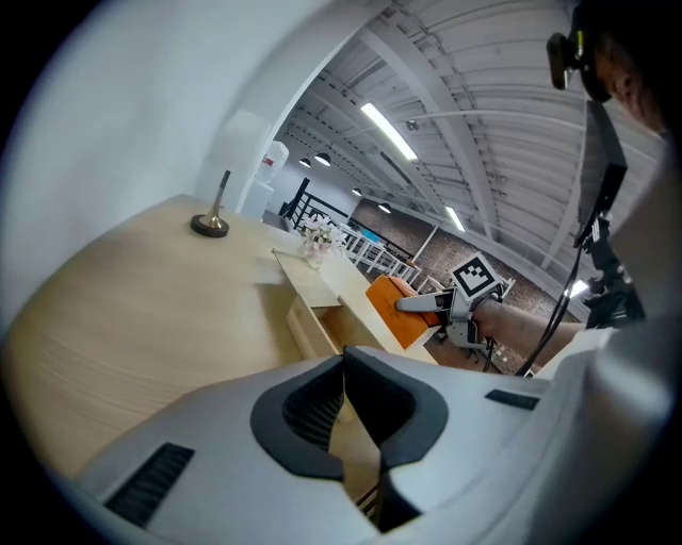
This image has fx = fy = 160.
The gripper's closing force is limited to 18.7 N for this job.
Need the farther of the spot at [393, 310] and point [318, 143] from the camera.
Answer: Point [318, 143] is deeper.
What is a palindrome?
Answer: A palindrome is a word or phrase that reads the same forwards and backwards.
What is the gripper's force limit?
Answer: 18.7 N
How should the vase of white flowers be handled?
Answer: Grip the vase gently and keep it upright so it doesn't tip over.
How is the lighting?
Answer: Bright indoor lighting
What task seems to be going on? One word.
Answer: Tidying
